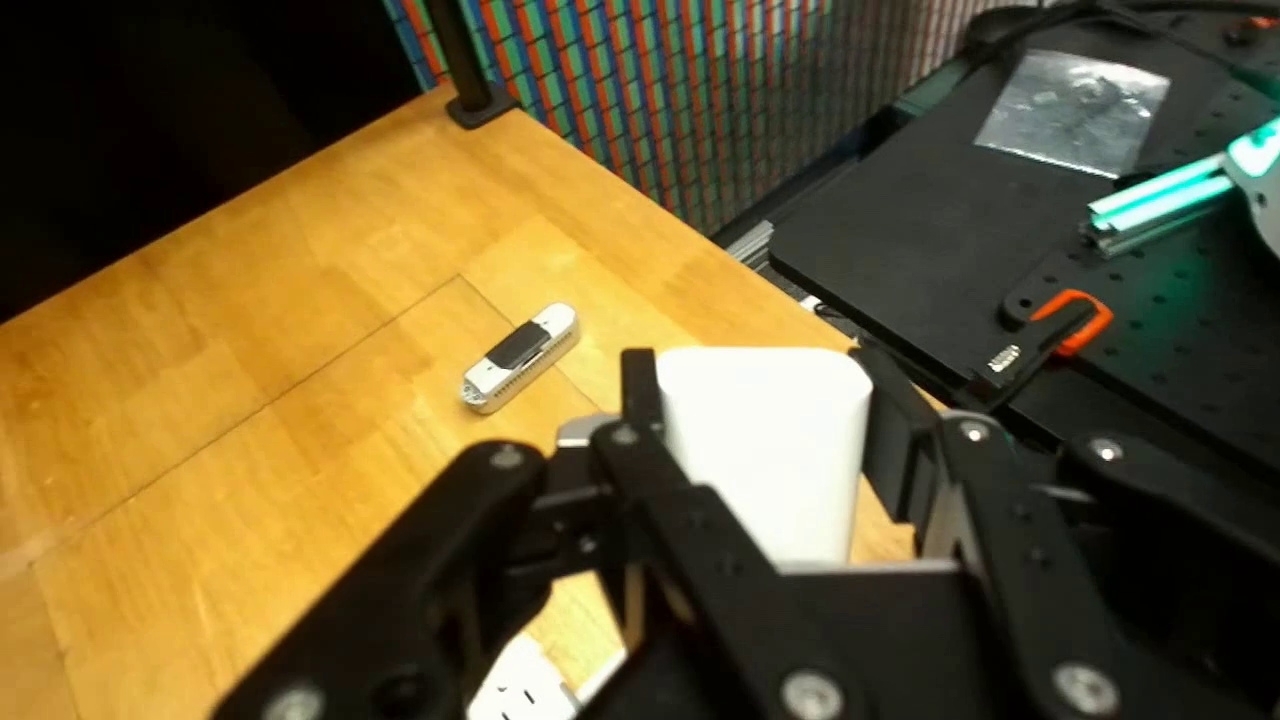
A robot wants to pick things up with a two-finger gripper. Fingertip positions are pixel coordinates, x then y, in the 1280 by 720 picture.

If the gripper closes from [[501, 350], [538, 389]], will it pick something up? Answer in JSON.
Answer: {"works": true}

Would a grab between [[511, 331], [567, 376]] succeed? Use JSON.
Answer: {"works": true}

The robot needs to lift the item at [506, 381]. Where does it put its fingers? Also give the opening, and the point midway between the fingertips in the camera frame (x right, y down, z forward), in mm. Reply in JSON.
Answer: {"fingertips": [[531, 309], [593, 365]], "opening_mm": 69, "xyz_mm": [-54, -18, 478]}

